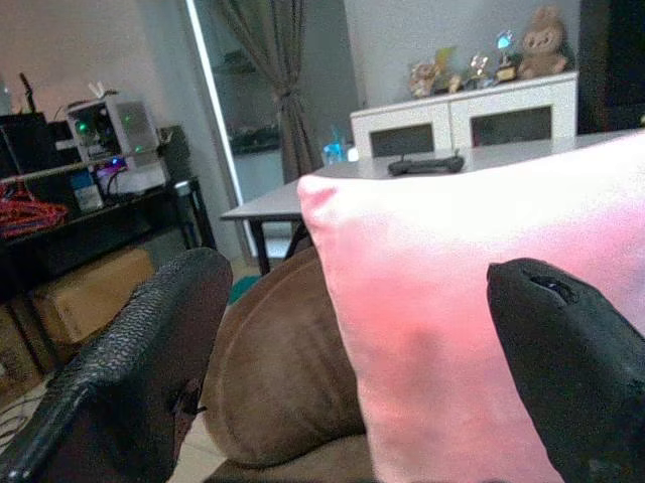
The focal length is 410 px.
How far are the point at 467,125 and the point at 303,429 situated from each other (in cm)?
103.5

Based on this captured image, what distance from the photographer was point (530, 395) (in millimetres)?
84

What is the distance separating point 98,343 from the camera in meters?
0.064

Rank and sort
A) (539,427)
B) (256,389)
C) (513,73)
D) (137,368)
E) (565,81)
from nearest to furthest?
1. (137,368)
2. (539,427)
3. (256,389)
4. (565,81)
5. (513,73)

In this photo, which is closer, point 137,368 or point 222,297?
point 137,368

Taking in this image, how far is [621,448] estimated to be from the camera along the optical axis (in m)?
0.067

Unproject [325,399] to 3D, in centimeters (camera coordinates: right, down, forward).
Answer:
(-0.3, 27.8, 71.5)

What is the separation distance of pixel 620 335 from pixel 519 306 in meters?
0.016

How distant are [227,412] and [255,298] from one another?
0.193m

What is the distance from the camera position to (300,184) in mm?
306

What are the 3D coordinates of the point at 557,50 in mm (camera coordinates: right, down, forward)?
(741, -609, 1317)

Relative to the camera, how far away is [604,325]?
0.071 metres

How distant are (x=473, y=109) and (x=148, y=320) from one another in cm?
137.9

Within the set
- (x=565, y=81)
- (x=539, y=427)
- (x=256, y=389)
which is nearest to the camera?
(x=539, y=427)

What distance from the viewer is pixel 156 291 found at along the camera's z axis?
0.234ft

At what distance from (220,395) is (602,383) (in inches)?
27.06

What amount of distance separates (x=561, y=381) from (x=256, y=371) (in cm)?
66.2

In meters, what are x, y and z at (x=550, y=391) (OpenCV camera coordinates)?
(0.042, 0.029, 0.077)

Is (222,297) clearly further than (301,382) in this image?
No

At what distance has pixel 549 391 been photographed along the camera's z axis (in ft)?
0.253

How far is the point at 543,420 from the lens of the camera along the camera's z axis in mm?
80

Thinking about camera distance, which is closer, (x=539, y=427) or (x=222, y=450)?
(x=539, y=427)

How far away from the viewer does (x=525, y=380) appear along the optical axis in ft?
0.279
